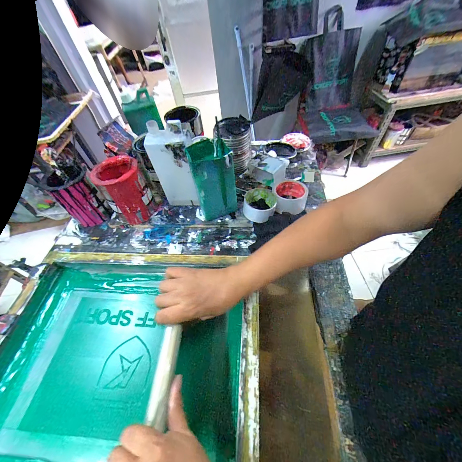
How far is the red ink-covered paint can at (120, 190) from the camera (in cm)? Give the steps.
Edges: (102, 161), (148, 220)
Real size: about 20.1 cm
Apparent size = sqrt((148 - 102)^2 + (220 - 161)^2) = 75 px
Focal length: about 210 px
Depth = focal length * real size / apparent size = 210 * 20.1 / 75 = 56.3 cm
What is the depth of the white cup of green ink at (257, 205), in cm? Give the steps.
Edges: (259, 187), (259, 223)
Real size: about 9.5 cm
Apparent size = 223 - 187 = 36 px
Depth = focal length * real size / apparent size = 210 * 9.5 / 36 = 55.4 cm
